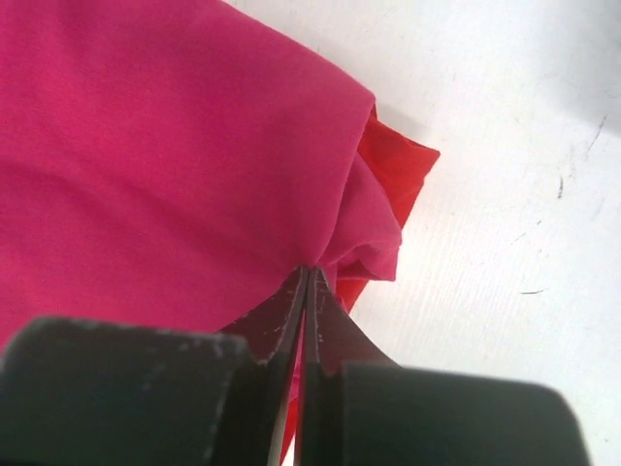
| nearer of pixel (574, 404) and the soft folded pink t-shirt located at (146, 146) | soft folded pink t-shirt located at (146, 146) |
